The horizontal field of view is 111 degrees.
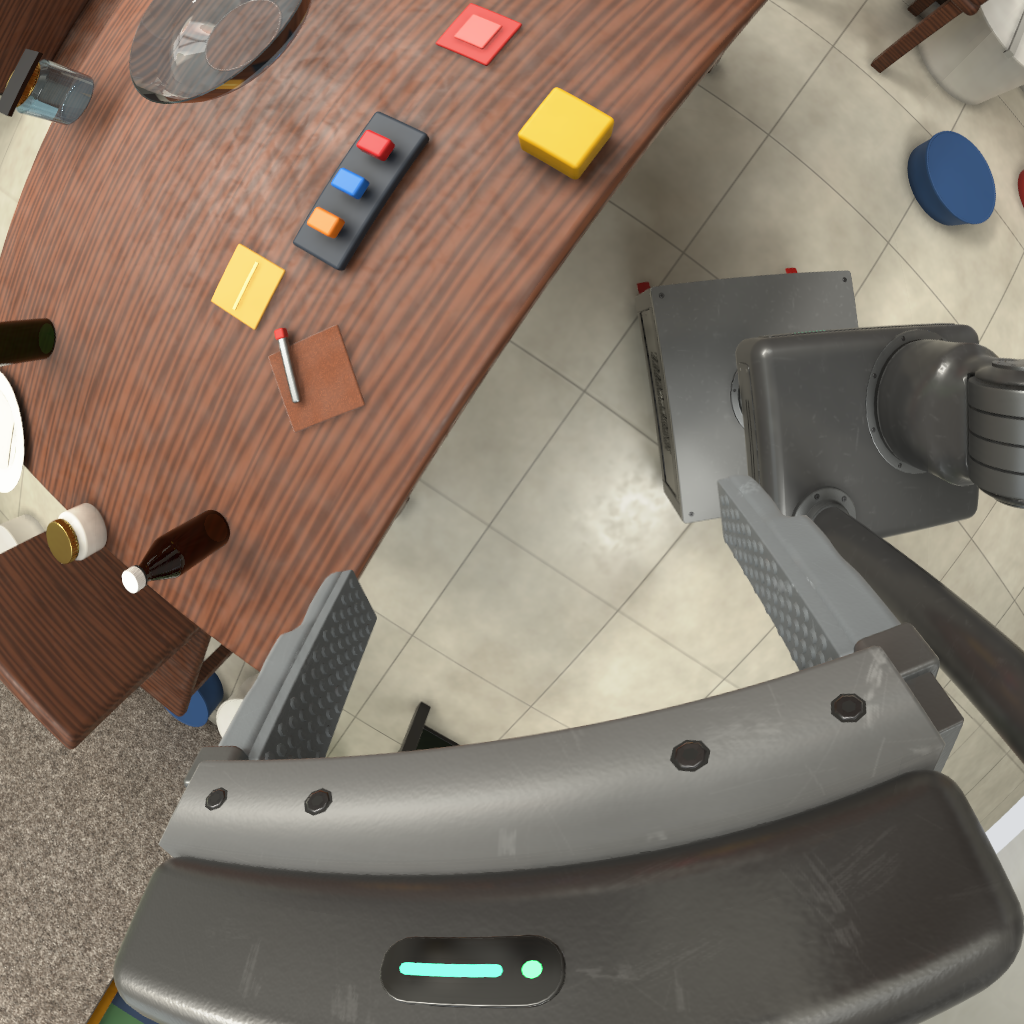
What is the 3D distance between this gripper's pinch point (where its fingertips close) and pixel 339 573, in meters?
0.060

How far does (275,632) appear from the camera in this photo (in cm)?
76.4

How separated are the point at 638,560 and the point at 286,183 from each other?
1244 mm

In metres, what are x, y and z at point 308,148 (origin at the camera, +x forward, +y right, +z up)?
(0.536, -0.262, 0.468)

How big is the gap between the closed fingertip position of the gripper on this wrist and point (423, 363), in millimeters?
513

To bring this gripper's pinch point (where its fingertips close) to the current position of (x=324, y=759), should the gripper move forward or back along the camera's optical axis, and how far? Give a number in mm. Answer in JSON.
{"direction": "back", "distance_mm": 83}

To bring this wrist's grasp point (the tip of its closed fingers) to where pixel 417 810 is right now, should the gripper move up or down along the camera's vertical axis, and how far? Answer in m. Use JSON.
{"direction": "down", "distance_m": 0.025}

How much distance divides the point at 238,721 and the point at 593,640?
1.515 m

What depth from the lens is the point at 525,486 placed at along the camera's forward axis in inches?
55.91

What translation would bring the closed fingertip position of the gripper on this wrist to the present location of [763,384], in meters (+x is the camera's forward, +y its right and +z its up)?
(0.359, 0.262, 0.149)

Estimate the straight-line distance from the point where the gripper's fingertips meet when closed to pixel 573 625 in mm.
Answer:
1432

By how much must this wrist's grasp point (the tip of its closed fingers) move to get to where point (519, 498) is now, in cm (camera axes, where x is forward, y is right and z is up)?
(127.8, 1.3, 4.9)

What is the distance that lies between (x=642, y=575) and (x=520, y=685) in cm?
52.9

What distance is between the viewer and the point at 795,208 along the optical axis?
3.628 ft

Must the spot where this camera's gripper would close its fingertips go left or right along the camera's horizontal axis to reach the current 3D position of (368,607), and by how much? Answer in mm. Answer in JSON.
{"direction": "left", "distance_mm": 52}

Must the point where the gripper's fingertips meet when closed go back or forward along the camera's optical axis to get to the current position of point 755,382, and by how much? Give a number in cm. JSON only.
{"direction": "forward", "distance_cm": 36.8}

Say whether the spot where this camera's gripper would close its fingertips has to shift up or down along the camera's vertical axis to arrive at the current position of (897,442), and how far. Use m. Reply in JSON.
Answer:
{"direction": "up", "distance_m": 0.088}

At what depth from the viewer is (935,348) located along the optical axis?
1.338 feet

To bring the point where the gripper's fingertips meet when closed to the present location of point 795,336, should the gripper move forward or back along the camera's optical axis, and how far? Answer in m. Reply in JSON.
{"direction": "forward", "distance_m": 0.346}

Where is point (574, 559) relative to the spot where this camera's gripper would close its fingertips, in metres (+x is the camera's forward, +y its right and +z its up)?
(1.318, 0.168, -0.120)
